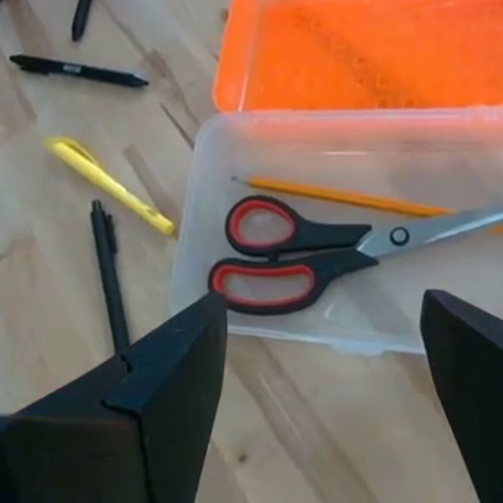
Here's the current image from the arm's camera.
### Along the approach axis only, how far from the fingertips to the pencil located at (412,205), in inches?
7.0 inches

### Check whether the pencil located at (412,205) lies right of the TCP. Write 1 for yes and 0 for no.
1

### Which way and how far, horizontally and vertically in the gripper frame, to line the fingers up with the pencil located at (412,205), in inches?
2.4 inches to the right; 1.0 inches down

